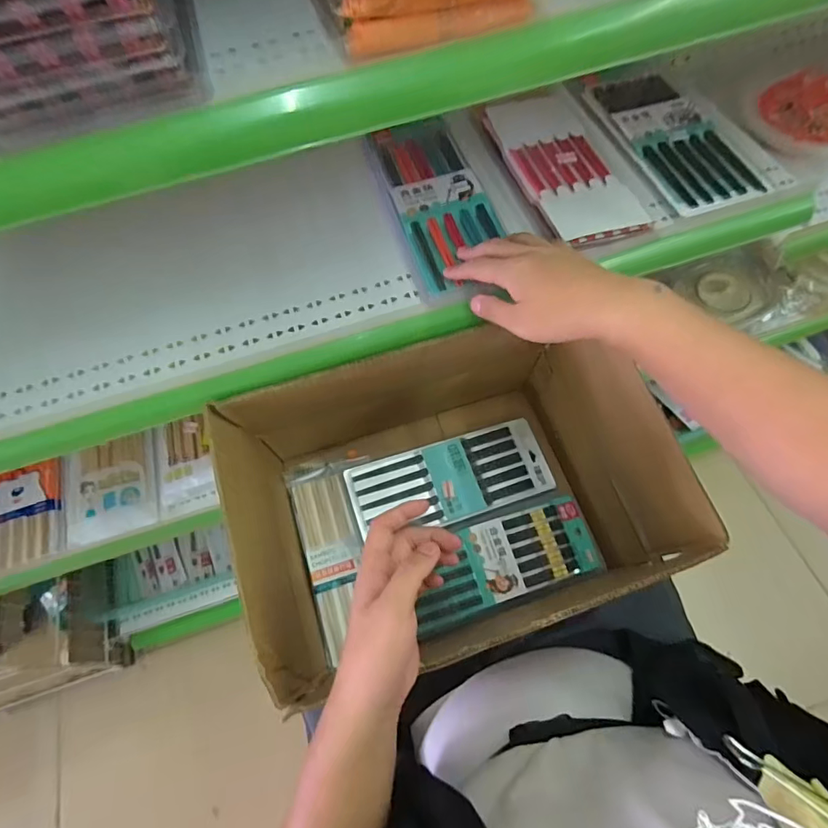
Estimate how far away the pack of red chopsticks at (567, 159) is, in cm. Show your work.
Endpoints: (515, 98), (610, 240)
True size ~ 20.4 cm
Size in pixels = sqrt((610 - 515)**2 + (240 - 98)**2) = 171 px
Focal length ~ 480 px
Distance = focal length * true size / size in pixels = 480 * 20.4 / 171 = 57.3 cm
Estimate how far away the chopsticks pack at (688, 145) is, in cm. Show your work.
Endpoints: (583, 85), (795, 182)
True size ~ 29.1 cm
Size in pixels = sqrt((795 - 583)**2 + (182 - 85)**2) = 233 px
Distance = focal length * true size / size in pixels = 480 * 29.1 / 233 = 59.9 cm
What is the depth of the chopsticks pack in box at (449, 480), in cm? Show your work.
Endpoints: (352, 510), (544, 455)
True size ~ 28.6 cm
Size in pixels = sqrt((544 - 352)**2 + (510 - 455)**2) = 200 px
Distance = focal length * true size / size in pixels = 480 * 28.6 / 200 = 68.6 cm
